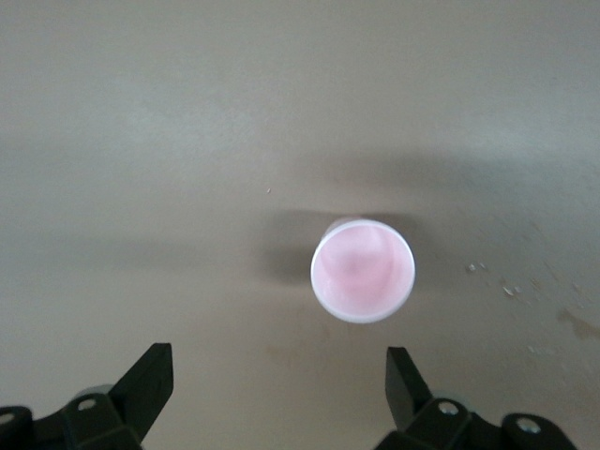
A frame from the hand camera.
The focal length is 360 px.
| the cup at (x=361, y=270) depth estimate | 0.35 metres |
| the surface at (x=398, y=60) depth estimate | 0.31 metres |
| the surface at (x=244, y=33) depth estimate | 0.31 metres |
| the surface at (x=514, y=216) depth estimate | 0.34 metres |
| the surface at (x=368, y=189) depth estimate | 0.34 metres |
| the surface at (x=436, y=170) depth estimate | 0.33 metres |
